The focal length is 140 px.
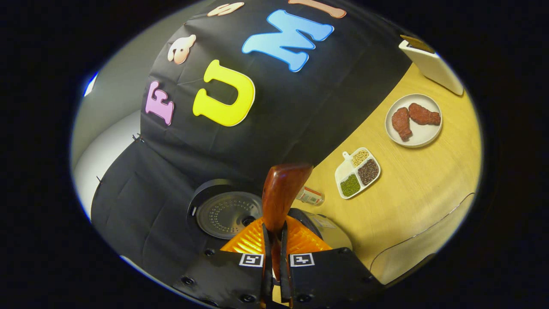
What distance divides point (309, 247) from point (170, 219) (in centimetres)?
98.5

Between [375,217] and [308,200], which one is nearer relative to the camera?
[375,217]

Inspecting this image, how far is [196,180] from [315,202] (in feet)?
2.770

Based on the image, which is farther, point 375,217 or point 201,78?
point 201,78

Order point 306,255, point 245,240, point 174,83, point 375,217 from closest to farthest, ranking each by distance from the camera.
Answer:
point 306,255 < point 245,240 < point 375,217 < point 174,83

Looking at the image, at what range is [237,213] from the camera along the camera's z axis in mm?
321

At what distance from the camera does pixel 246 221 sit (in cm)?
33.1

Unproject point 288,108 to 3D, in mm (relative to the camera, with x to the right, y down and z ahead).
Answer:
(59, -251, 583)

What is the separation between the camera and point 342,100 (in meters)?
0.519

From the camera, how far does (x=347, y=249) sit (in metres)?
0.060

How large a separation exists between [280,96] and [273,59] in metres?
0.210

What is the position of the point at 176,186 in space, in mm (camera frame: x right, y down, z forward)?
(-727, 245, 799)

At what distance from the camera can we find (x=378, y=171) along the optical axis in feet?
1.064

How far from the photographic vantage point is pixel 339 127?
23.36 inches

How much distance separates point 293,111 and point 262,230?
1.909 ft

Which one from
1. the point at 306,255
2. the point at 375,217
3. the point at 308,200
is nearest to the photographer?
the point at 306,255

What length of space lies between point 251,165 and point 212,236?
0.517m

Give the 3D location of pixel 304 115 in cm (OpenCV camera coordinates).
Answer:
(13.2, -21.8, 59.0)

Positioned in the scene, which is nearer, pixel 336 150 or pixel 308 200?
pixel 308 200

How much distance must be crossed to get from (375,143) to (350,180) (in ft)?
0.574

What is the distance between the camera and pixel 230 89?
1.814 feet

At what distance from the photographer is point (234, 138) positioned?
69.1 centimetres

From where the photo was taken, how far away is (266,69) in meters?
0.489
